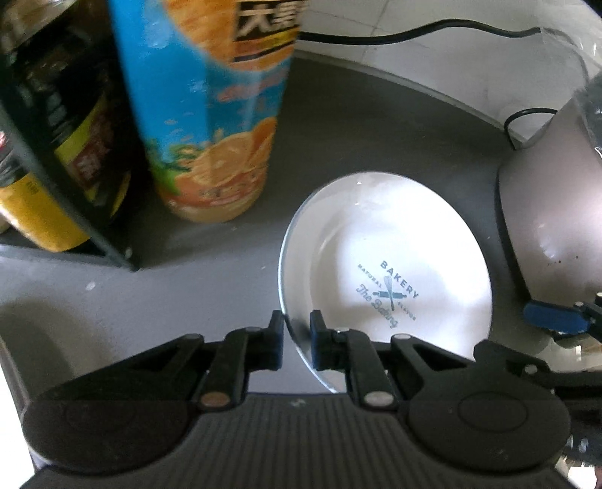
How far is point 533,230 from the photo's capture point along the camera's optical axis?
0.251 m

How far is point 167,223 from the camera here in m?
0.233

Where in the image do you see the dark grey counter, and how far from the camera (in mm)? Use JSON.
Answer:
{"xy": [338, 132], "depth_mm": 304}

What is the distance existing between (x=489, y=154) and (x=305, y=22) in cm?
32.4

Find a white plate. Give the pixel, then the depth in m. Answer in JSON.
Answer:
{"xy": [391, 263], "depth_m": 0.209}

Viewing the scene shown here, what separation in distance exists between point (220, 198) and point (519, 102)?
423 millimetres

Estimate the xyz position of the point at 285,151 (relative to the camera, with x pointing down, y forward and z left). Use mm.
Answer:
(-102, 280, 13)

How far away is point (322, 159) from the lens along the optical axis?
0.940 ft

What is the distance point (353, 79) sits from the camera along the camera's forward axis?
30.5cm

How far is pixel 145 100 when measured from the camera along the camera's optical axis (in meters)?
0.110

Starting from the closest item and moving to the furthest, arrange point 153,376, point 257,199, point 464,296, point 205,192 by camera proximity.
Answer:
point 153,376 → point 205,192 → point 464,296 → point 257,199

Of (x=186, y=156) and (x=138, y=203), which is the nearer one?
(x=186, y=156)

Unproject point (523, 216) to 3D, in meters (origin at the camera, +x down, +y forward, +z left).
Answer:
(-0.042, 0.265, -0.278)

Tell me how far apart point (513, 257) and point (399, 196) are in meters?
0.235

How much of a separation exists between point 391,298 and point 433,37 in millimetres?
286

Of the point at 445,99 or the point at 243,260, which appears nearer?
the point at 243,260

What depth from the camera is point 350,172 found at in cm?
28.7

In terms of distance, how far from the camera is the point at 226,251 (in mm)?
236

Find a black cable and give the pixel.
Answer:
[414,34]

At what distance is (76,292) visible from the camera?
0.640 ft
